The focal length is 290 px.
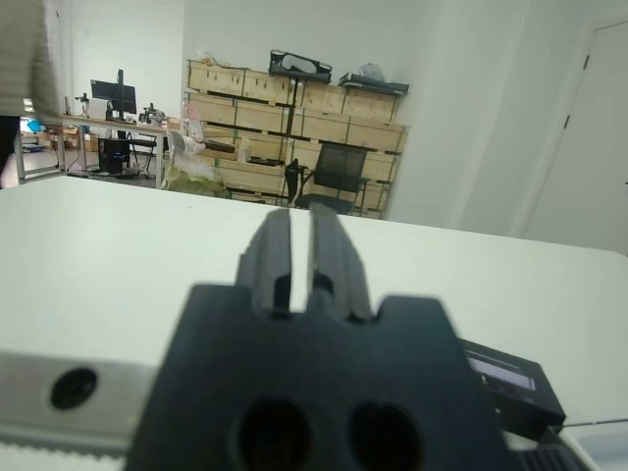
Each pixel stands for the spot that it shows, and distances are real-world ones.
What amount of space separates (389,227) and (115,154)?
3667mm

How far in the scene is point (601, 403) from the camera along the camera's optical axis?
21.3 centimetres

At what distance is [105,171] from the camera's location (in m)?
3.353

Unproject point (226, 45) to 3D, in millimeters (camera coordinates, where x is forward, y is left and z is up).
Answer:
(2489, 608, 1649)

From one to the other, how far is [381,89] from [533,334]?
8.031ft

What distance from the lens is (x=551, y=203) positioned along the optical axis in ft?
6.717

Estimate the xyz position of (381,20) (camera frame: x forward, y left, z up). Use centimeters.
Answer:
(231.3, -67.9, 174.4)

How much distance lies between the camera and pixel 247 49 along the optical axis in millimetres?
2487

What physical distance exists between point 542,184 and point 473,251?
2.289 m

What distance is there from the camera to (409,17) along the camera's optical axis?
2270 millimetres

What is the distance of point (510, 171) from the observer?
7.182 ft

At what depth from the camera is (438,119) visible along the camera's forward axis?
7.396 feet

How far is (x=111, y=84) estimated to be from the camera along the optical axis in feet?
9.792

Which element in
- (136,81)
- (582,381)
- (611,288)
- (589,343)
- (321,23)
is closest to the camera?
(582,381)

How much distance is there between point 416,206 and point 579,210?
1.042 m

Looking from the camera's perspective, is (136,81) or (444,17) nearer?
(444,17)

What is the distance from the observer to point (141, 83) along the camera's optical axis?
3193 mm

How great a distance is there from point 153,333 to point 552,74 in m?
2.868

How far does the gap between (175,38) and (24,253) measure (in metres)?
3.595

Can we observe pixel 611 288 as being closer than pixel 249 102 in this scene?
Yes

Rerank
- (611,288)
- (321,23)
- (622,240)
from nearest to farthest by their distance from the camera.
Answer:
(611,288), (622,240), (321,23)

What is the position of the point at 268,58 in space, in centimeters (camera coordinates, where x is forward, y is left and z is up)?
(249.4, 24.4, 154.1)

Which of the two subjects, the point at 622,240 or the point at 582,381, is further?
the point at 622,240
